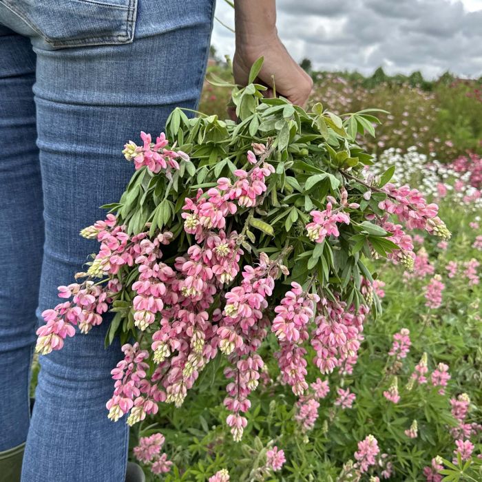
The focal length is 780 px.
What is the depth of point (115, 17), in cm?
81.5
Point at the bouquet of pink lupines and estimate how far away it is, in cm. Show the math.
Position in the image: (239, 252)
Edge pixels: (40, 352), (370, 162)
Size in the image = √((370 − 40)² + (352 − 162)²) = 381 px
True size ≈ 41.1 cm
Distance from the camera = focal length × true size / size in the image = 780 × 41.1 / 381 = 84.1 cm
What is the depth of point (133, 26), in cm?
82.4
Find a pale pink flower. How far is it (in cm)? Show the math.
Position in the image: (326, 223)
Edge pixels: (308, 235), (343, 212)
Size in the image = √((343 − 308)² + (235 − 212)²) = 42 px
True size ≈ 4.2 cm
Distance from the camera = focal length × true size / size in the image = 780 × 4.2 / 42 = 78.0 cm
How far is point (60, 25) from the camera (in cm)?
81.7
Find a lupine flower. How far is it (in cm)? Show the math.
Position in the image: (293, 334)
Edge pixels: (293, 392), (295, 282)
Size in the image = √((295 − 293)² + (392 − 282)²) = 110 px
True size ≈ 11.3 cm
Distance from the camera = focal length × true size / size in the image = 780 × 11.3 / 110 = 80.1 cm
